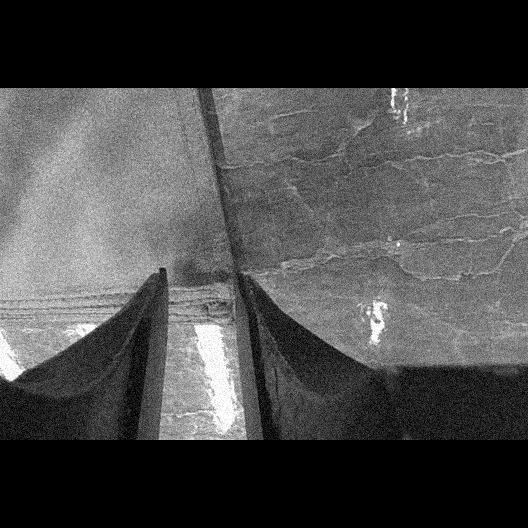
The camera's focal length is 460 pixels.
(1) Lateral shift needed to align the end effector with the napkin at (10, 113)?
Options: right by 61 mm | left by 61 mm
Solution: left by 61 mm
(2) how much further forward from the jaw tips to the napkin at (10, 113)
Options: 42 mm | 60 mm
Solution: 42 mm
